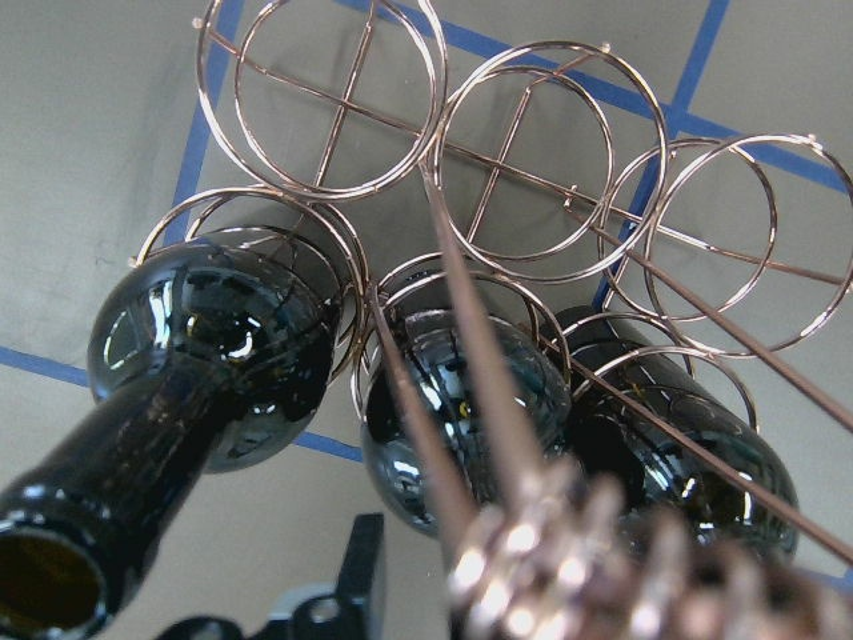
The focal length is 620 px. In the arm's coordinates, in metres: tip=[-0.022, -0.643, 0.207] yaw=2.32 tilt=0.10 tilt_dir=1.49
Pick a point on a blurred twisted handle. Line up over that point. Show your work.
Blurred twisted handle: pixel (560, 560)
Going straight down, the gripper lands at: (426, 355)
Gap right in the image ≈ 0.013 m
Gap up in the image ≈ 0.015 m, ignoring height (the point only appears below the landing spot because of the viewpoint)
Image right, in the arm's axes = (cos(yaw), sin(yaw)) = (cos(2.32), sin(2.32)) = (-0.681, 0.732)
Image up, in the arm's axes = (-sin(yaw), cos(yaw)) = (-0.732, -0.681)
Move = gap right × image right + gap up × image up = 0.013 × (-0.681, 0.732) + 0.015 × (-0.732, -0.681) = (-0.020, -0.001) m
New position = tip + move = (-0.022, -0.643) + (-0.020, -0.001) = (-0.042, -0.644) m
Length of the move = √((-0.020)² + (-0.001)²) = 0.02002 m
Already lined up (within 0.02 m)? 0.02002 ≥ 0.02, so no
